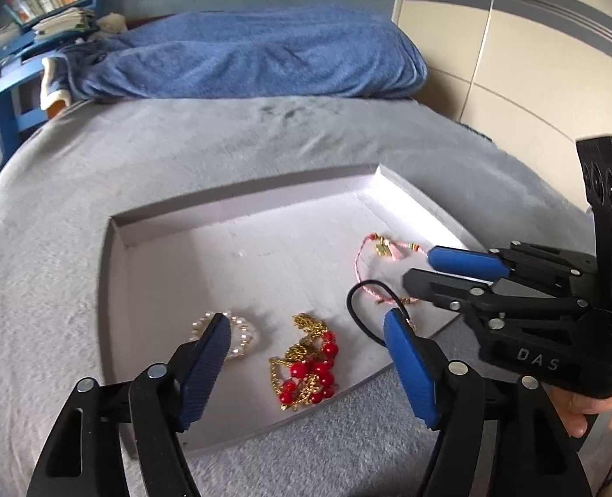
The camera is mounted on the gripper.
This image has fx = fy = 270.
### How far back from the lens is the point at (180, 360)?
7.7 cm

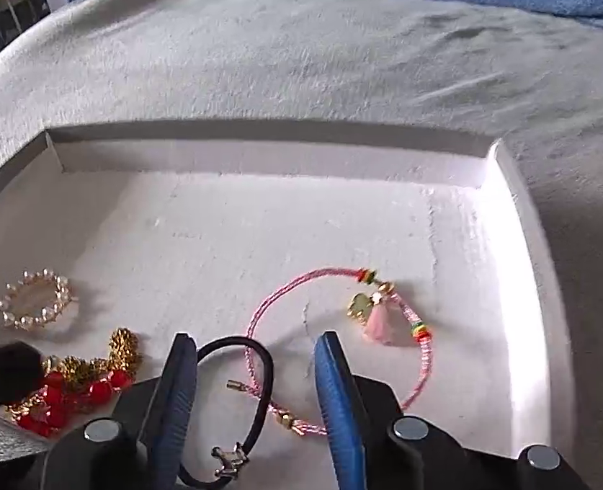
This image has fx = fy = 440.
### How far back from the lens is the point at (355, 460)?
7.4 cm

